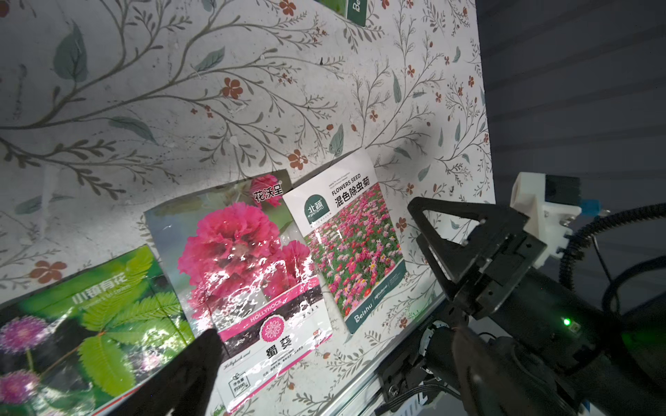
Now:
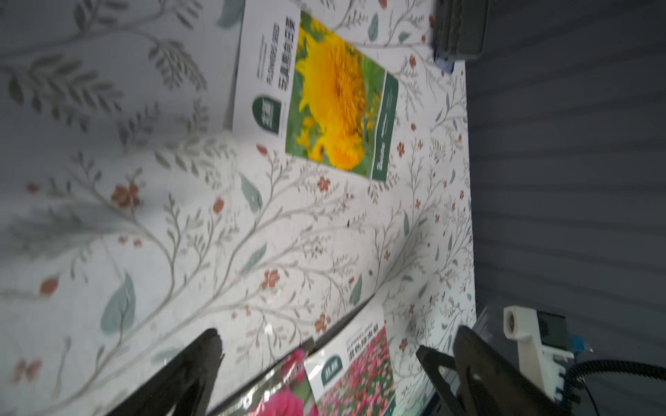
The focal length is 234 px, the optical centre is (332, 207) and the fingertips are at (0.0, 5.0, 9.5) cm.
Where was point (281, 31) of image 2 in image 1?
out of view
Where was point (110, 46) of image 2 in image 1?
out of view
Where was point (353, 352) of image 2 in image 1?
[340, 199]
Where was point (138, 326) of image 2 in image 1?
[92, 82]
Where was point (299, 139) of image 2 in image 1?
out of view
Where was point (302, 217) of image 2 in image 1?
[264, 34]
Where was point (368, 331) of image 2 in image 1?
[357, 181]
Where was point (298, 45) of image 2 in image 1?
out of view
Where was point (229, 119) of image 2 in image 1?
out of view
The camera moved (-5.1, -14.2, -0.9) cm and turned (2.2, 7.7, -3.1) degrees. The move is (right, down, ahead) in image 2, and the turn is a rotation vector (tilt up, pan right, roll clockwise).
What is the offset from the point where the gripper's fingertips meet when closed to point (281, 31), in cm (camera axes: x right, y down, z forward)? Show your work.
Match in image 1: out of view, so can't triangulate
Depth by eye ≈ 17.9 cm
Right of the camera ≈ -4.0 cm
Down from the camera ≈ -12.7 cm
From the fingertips = (right, down, depth) - fingertips = (-4.0, -12.7, 17.9) - (0.0, 5.0, 9.5) = (-4.0, -17.7, 8.4) cm
Between the fingers? no
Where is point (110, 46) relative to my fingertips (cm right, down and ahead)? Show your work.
Match in image 1: out of view, so can't triangulate
Depth by eye ≈ 12.1 cm
Right of the camera ≈ -11.6 cm
Down from the camera ≈ -7.8 cm
From the fingertips = (right, down, depth) - fingertips = (-11.6, -7.8, 12.1) - (0.0, 5.0, 9.5) = (-11.6, -12.8, 2.6) cm
Between the fingers? no
